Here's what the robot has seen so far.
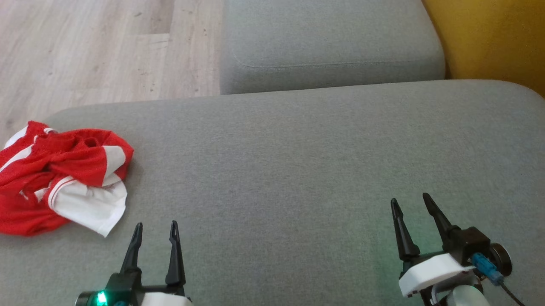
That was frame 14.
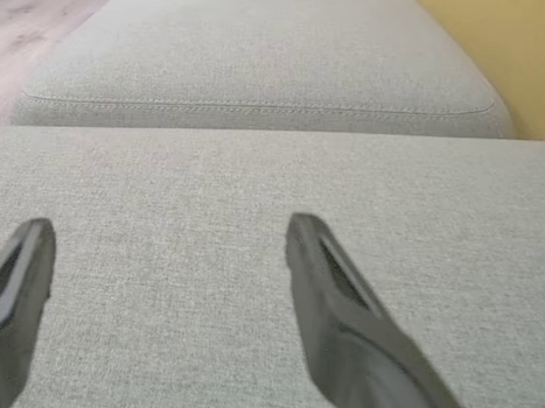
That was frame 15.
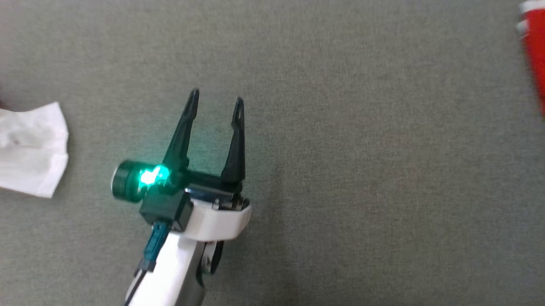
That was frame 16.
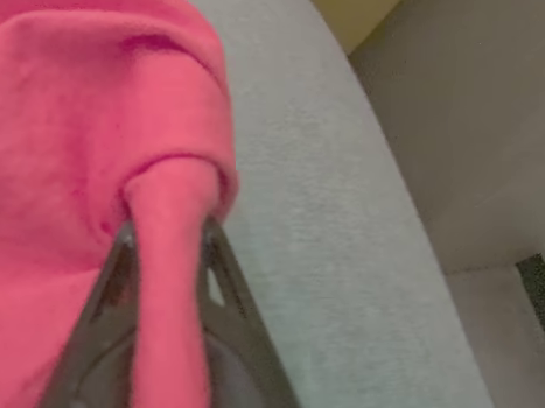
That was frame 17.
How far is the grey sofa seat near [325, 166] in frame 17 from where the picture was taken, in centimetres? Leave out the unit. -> 24.1
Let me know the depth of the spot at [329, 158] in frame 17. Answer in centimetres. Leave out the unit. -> 24.5
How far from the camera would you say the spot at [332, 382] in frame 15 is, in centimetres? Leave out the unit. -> 8.6
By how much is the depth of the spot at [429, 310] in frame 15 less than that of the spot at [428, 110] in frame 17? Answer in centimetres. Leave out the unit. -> 30.8
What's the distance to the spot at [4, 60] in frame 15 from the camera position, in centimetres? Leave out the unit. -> 172.0
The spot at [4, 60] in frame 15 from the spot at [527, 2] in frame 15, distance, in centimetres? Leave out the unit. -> 154.2
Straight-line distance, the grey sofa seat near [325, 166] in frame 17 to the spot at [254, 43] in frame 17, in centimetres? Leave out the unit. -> 6.9
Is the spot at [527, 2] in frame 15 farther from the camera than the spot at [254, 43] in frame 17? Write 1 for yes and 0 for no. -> 1
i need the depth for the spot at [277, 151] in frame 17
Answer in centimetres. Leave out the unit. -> 22.9
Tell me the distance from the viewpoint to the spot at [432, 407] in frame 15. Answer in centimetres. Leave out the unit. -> 7.3
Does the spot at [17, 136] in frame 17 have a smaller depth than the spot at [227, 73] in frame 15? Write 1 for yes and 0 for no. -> 1
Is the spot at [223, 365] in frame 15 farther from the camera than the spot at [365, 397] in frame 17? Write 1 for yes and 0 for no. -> 1
